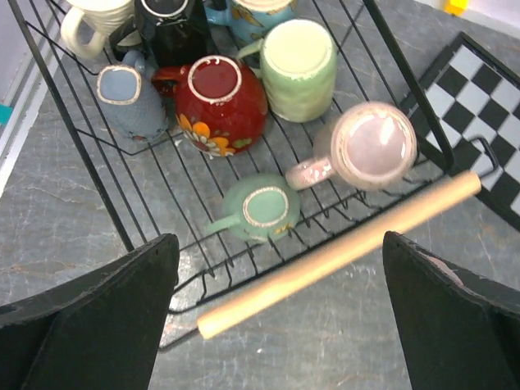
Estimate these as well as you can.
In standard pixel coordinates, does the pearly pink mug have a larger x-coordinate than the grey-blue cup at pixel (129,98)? Yes.
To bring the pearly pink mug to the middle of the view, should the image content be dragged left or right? Left.
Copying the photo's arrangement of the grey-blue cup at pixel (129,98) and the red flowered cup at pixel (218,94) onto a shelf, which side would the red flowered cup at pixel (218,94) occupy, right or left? Right.
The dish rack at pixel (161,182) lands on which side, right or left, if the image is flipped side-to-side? Right.
